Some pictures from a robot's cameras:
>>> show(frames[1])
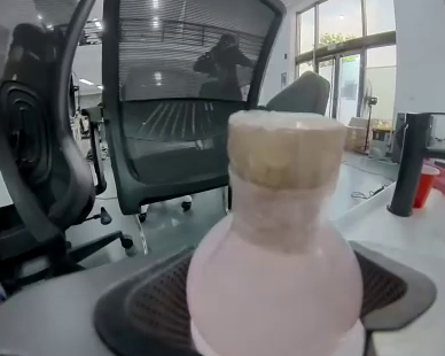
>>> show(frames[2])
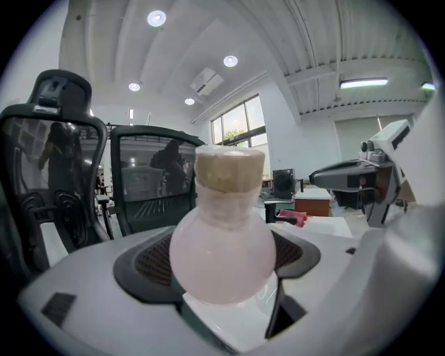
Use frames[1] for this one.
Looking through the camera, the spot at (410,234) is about 15.2 centimetres away.
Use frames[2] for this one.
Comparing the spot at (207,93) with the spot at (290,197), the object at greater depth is the spot at (207,93).
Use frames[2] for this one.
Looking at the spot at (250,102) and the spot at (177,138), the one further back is the spot at (250,102).
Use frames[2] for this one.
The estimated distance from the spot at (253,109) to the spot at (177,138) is 507.5 centimetres.
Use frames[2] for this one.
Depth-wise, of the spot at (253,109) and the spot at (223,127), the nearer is the spot at (253,109).
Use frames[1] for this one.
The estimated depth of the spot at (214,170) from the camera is 54.3 centimetres.
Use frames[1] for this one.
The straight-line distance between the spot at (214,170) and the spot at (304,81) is 49.5 centimetres.
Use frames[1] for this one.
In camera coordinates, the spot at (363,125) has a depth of 263.0 centimetres.
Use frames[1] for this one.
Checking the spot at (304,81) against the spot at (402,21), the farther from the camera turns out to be the spot at (402,21).
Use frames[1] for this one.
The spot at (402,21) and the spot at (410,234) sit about 447.9 centimetres from each other.
